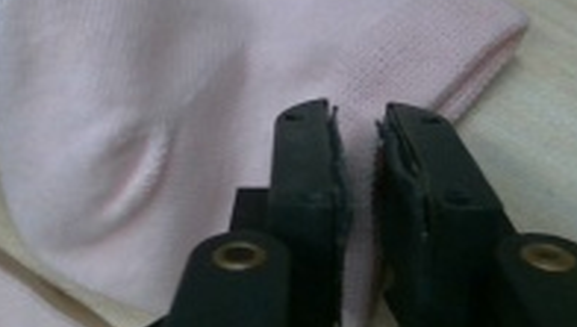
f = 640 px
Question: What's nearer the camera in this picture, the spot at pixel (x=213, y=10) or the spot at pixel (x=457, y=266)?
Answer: spot at pixel (x=457, y=266)

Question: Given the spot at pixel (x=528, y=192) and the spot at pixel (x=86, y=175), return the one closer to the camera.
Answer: spot at pixel (x=86, y=175)

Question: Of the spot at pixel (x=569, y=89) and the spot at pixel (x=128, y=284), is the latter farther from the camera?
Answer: No

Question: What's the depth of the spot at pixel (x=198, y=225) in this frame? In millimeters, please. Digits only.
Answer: 94

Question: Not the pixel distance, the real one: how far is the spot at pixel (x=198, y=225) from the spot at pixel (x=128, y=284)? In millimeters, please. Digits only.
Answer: 13

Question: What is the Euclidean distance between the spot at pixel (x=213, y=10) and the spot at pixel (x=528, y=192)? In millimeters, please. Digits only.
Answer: 61

